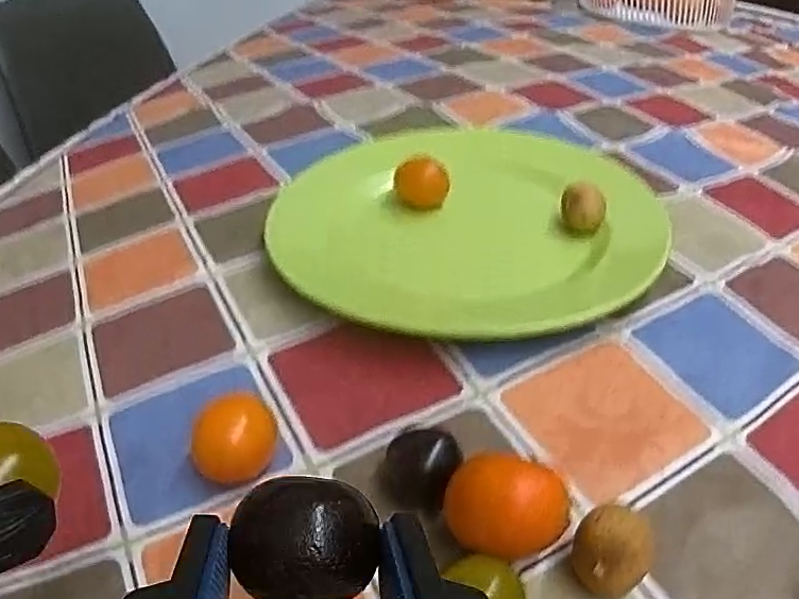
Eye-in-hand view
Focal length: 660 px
**Suppose a robot drags the small orange fruit seen at <232, 442> a little to the right. Relative to the image, is that toward the centre or away from the centre?**
toward the centre

**Suppose the picture is rotated 270 degrees counterclockwise. Is the small orange fruit seen at <232, 442> then in the top or bottom half?**
top

